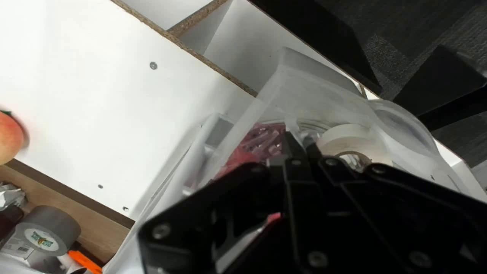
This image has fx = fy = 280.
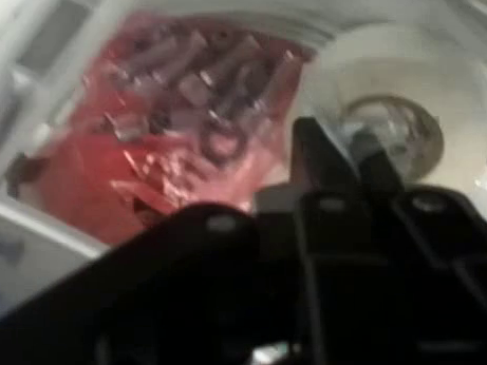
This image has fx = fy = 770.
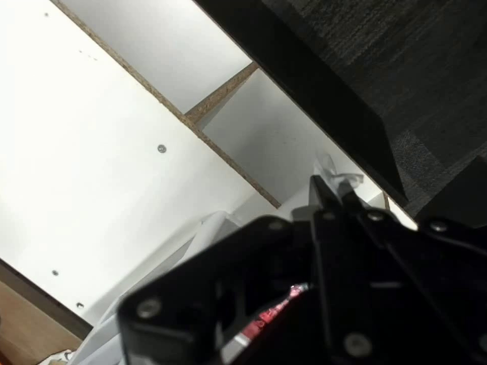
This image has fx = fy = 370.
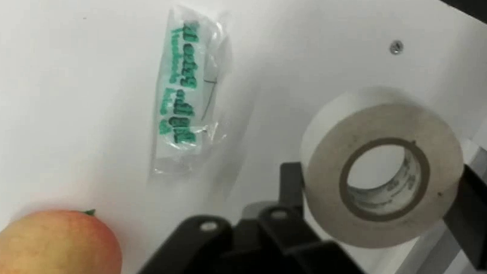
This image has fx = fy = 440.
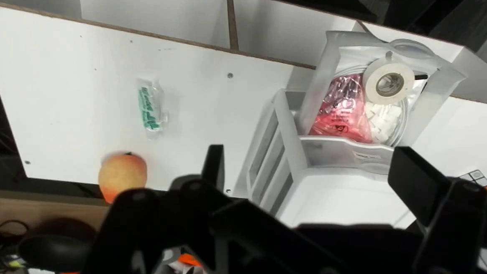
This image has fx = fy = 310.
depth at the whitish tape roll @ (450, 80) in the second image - 198mm.
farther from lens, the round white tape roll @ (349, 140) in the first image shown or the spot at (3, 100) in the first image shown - The spot at (3, 100) in the first image shown.
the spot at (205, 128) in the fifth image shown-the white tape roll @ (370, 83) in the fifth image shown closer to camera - The white tape roll @ (370, 83) in the fifth image shown.
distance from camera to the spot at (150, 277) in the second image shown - 105mm.
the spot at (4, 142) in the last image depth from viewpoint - 1384mm.
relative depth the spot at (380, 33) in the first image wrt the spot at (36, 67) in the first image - 634mm.
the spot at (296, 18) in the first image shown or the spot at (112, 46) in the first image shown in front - The spot at (112, 46) in the first image shown.
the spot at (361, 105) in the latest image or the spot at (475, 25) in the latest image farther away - The spot at (475, 25) in the latest image.
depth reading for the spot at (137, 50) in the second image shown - 213mm.
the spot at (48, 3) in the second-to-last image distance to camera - 257mm.
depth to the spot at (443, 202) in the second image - 130mm.
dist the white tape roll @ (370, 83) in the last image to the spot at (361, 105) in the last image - 30mm.
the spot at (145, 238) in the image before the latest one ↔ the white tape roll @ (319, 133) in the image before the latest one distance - 189mm.
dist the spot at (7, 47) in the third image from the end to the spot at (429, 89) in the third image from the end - 966mm.
